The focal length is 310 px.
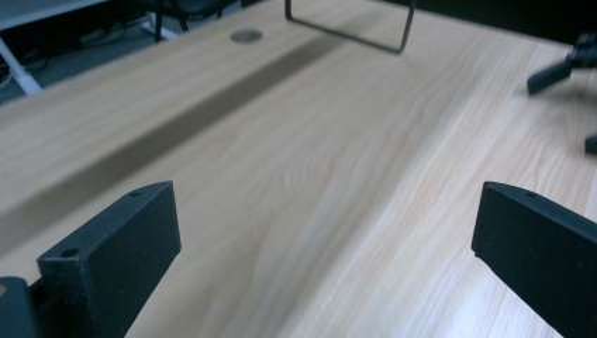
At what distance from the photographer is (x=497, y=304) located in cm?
21.2

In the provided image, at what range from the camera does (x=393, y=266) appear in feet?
0.768

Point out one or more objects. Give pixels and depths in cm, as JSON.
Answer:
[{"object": "round metal disc", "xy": [247, 35], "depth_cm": 54.1}]

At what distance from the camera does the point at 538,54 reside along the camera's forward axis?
472mm

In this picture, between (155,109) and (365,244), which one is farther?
(155,109)

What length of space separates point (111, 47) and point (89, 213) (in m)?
2.038

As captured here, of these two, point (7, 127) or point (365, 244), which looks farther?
point (7, 127)

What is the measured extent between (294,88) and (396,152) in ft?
0.566

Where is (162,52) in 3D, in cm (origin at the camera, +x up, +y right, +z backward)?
(19.2, -22.5, -50.2)

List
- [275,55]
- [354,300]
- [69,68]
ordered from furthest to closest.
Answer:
1. [69,68]
2. [275,55]
3. [354,300]

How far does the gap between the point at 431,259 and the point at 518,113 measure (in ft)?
0.806

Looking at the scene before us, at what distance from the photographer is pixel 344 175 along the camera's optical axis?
1.000 feet

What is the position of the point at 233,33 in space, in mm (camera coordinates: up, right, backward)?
(247, -119, -551)

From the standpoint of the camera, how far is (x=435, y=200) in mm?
275

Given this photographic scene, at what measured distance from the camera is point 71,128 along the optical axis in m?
0.363

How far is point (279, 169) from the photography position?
312mm

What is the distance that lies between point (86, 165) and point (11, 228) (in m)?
0.082

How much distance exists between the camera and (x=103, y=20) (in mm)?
2014
